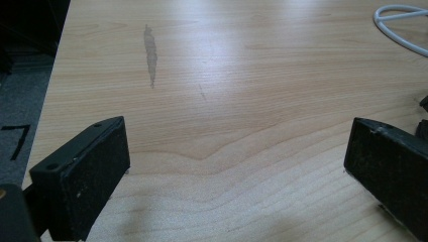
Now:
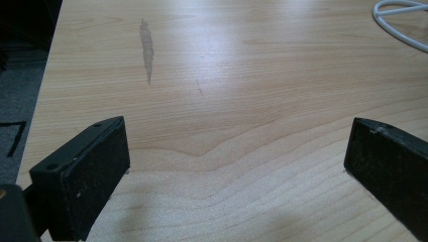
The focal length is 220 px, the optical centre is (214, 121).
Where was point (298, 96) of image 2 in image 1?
[299, 100]
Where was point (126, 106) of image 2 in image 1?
[130, 110]
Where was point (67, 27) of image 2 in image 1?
[72, 33]
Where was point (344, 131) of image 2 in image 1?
[346, 135]
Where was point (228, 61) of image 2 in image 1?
[230, 65]
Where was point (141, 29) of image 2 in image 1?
[145, 35]
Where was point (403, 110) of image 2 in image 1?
[404, 114]
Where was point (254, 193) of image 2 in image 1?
[256, 196]
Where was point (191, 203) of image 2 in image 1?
[193, 206]
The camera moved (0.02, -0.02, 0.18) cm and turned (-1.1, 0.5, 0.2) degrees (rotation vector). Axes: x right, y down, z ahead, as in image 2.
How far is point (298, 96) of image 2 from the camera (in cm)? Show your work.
Same point in image 1: (299, 100)
Lens distortion: small
Corrected for the turn = (299, 100) rotated by (1.1, -0.5, -0.2) degrees = (297, 96)
Parallax in x = 297 - 298 = -1 px, too small to triangulate
Depth ≈ 16.6 cm
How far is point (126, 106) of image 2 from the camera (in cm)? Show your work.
Same point in image 1: (130, 110)
Lens distortion: small
Corrected for the turn = (130, 110) rotated by (1.1, -0.5, -0.2) degrees = (128, 106)
Parallax in x = 128 - 126 = 2 px, too small to triangulate
Depth ≈ 14.4 cm
